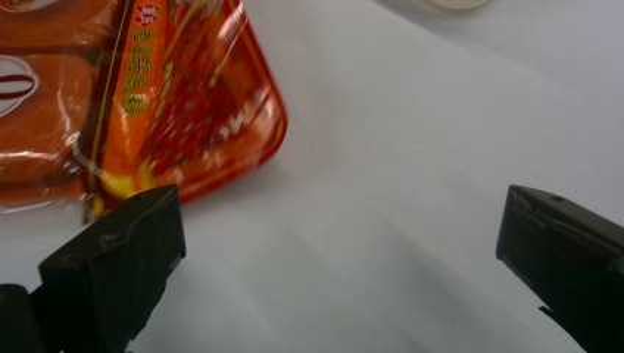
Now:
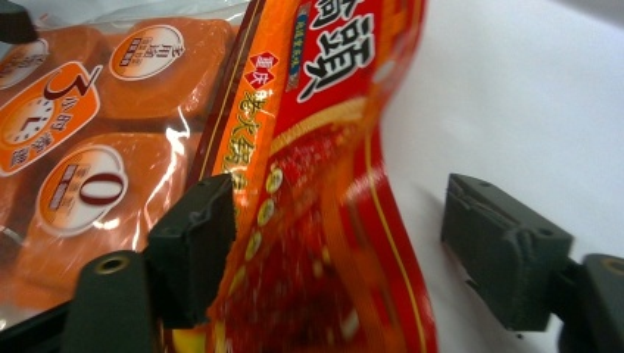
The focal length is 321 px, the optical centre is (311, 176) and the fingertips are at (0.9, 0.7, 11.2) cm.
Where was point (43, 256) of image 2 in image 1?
out of view
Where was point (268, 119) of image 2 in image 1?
[158, 46]
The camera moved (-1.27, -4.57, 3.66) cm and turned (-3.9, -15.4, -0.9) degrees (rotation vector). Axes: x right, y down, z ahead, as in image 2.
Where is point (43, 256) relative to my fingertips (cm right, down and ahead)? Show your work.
In image 1: out of view, so can't triangulate
Estimated depth ≈ 11.2 cm
Right of the camera = (x - centre x) * depth / focal length = (43 - 311) * 11.2 / 321 = -9.4 cm
Down from the camera = (y - centre y) * depth / focal length = (256 - 176) * 11.2 / 321 = 2.8 cm
From the fingertips = (right, down, depth) - fingertips = (-9.4, 2.8, 11.2) - (0.9, 0.7, 11.2) = (-10.3, 2.1, 0.0) cm
If I closed now, would that point be between the fingertips? no
